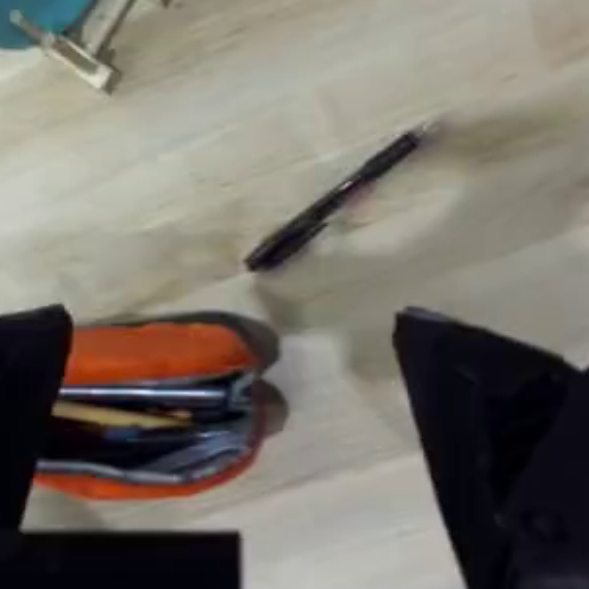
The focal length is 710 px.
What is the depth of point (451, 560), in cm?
42.1
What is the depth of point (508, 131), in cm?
41.3
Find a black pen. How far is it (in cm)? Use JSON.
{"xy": [283, 244], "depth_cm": 43.7}
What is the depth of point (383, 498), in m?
0.43
